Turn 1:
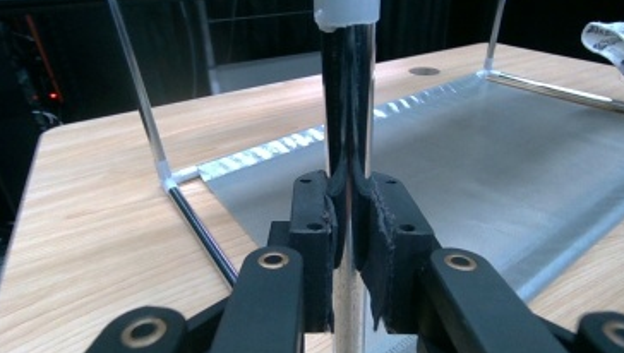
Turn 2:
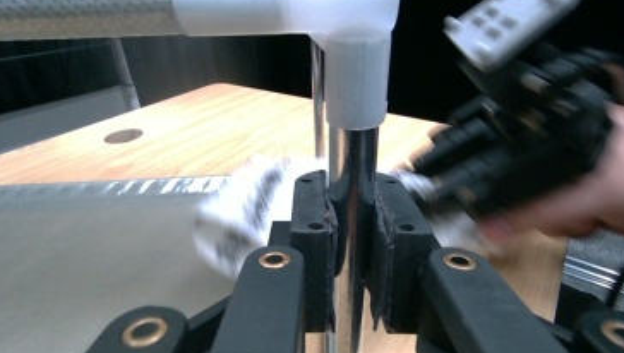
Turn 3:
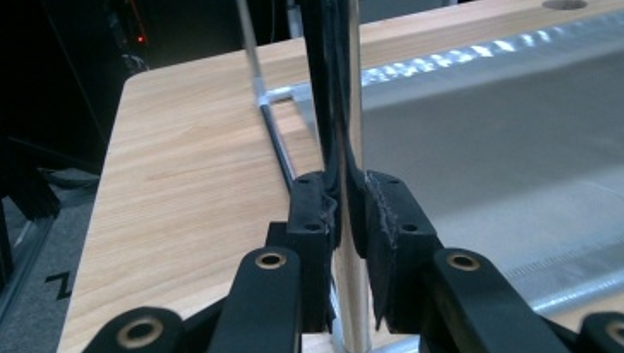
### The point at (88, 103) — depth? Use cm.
123.6 cm.

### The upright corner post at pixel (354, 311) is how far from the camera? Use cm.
11.9 cm.

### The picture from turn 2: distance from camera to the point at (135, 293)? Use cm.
25.7 cm.

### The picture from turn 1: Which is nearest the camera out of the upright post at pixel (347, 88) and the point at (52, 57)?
The upright post at pixel (347, 88).

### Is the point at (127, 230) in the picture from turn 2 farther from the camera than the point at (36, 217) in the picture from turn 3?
No.

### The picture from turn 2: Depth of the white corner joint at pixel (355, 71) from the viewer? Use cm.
7.4 cm.

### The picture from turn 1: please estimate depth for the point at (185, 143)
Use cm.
42.3 cm.

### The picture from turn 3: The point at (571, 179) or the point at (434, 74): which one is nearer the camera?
The point at (571, 179).

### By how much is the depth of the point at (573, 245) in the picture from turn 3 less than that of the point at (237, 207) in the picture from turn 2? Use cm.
4.3 cm.

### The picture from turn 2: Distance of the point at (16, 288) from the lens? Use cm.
26.5 cm.

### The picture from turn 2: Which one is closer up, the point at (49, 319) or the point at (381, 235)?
The point at (381, 235).

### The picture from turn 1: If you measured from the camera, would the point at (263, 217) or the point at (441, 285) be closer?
The point at (441, 285).

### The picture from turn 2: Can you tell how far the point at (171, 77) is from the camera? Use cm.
205.2 cm.

